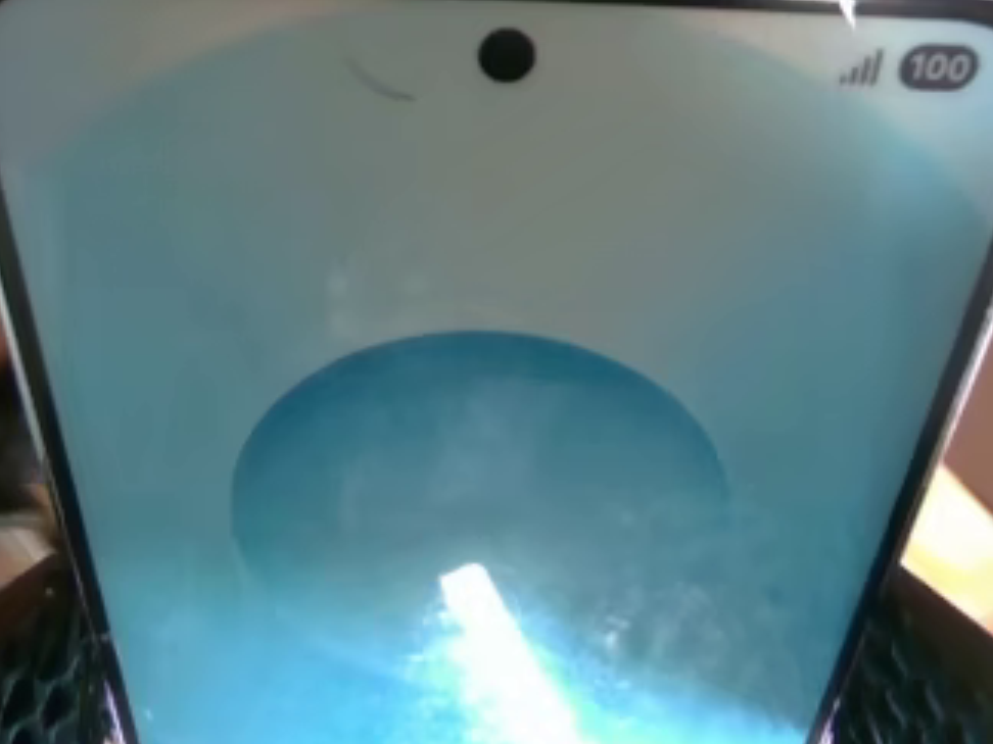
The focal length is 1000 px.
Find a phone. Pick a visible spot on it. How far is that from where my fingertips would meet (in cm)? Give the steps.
Where the fingertips would meet: pixel (464, 605), depth: about 9.5 cm
Phone: pixel (510, 231), depth: about 6.8 cm
Forward = object depth - fingertip depth = 6.8 - 9.5 = -2.7 cm
Right of the fingertips: about 0.3 cm
Down from the fingertips: about -3.5 cm
Straight-line distance = sqrt(forward^2 + right^2 + down^2) = sqrt((-2.7)^2 + 0.3^2 + (-3.5)^2) = 4.4 cm
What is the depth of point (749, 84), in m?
0.06
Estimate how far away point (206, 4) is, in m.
0.06
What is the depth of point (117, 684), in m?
0.09
